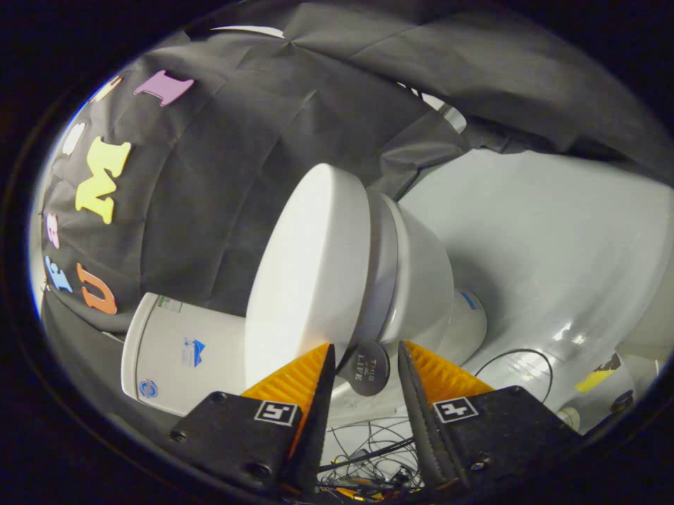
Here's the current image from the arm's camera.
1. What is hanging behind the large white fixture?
A dark, creased sheet with colourful letters on it hangs behind it.
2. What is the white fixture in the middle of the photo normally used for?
Use as a toilet
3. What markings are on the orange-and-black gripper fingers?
Each finger has a small square black-and-white marker on it.
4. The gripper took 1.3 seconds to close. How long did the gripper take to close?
The gripper took 1.3 seconds to close.
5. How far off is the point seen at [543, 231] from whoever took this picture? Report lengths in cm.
39.4 cm, roughly.
